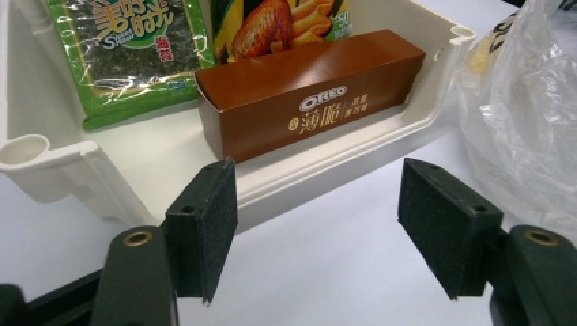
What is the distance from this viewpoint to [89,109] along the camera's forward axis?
221mm

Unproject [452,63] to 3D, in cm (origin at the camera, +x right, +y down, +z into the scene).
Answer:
(11.9, -7.3, 21.4)

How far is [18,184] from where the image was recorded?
0.116m

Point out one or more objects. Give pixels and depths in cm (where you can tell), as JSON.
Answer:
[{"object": "white tray", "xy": [408, 116], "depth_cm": 25.4}, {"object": "green seaweed packet", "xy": [128, 52], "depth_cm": 22.7}, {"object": "clear plastic bag", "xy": [531, 122]}, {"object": "brown Oreo box", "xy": [313, 93], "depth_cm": 20.7}]

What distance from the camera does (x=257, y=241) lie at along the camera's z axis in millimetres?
182

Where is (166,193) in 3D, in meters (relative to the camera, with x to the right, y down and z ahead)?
(-0.082, 0.021, 0.198)

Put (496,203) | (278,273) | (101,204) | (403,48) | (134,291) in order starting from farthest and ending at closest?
(403,48) → (496,203) → (278,273) → (101,204) → (134,291)

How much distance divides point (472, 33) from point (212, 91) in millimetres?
196

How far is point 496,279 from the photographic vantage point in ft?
0.218

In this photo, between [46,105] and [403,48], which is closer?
[46,105]

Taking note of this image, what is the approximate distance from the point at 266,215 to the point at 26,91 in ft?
0.493

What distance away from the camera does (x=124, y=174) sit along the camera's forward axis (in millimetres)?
206

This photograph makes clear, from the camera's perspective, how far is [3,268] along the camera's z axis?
0.526 ft

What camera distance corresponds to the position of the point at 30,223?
0.586ft

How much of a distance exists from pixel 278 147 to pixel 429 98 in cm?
12.7

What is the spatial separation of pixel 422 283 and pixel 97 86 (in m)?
0.260

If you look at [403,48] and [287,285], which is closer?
[287,285]

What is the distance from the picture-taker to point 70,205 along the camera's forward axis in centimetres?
18.8
